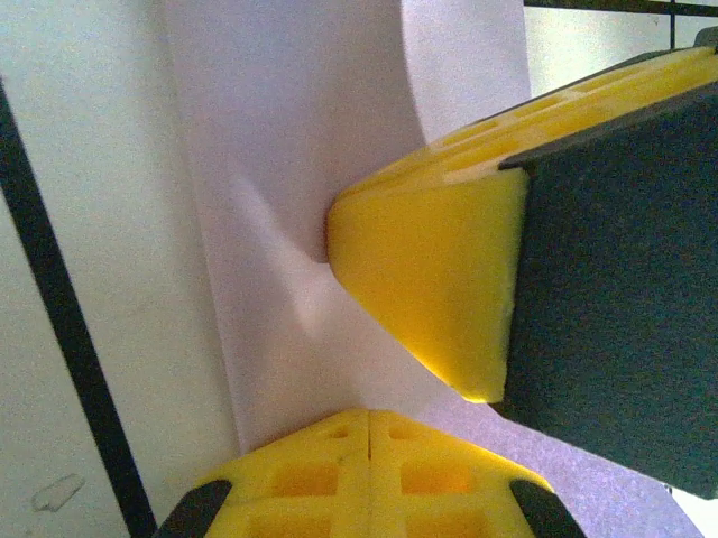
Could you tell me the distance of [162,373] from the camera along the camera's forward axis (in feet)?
0.231

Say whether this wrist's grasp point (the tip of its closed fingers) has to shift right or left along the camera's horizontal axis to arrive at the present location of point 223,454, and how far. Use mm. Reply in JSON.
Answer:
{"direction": "left", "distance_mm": 25}

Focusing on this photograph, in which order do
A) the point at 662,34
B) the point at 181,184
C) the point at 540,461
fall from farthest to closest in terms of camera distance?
the point at 662,34 > the point at 540,461 > the point at 181,184

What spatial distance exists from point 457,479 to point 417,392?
3.4 centimetres

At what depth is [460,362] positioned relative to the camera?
0.204 ft

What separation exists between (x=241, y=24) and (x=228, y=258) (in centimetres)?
3.8

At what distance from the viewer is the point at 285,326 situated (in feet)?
0.270

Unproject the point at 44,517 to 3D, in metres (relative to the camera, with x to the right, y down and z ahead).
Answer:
(-0.045, 0.035, 0.063)

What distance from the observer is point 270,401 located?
0.270ft

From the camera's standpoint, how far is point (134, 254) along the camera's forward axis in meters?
0.066

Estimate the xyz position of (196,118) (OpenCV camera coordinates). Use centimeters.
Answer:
(-2.5, -2.4, 6.9)

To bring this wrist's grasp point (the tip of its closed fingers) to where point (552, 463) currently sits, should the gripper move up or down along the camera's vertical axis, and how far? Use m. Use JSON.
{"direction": "down", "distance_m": 0.025}

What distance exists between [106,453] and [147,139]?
48 mm

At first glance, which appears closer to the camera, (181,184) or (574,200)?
(574,200)

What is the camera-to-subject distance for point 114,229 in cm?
6.4

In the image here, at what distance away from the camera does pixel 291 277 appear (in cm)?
8.2

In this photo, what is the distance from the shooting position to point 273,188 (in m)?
0.078

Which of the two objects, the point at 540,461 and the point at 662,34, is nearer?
the point at 540,461

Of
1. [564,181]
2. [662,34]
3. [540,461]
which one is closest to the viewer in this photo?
[564,181]

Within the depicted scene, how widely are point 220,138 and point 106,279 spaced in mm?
28

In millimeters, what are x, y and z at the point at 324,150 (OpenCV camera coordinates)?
(-6, -23, 83)

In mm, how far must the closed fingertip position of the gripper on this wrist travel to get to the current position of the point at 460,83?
80

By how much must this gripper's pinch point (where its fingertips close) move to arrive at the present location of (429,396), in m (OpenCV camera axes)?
(0.016, -0.004, 0.013)

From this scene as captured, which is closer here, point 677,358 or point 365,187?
point 677,358

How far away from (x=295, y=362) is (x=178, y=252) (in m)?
0.030

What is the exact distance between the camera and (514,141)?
0.211 ft

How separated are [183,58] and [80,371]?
0.049m
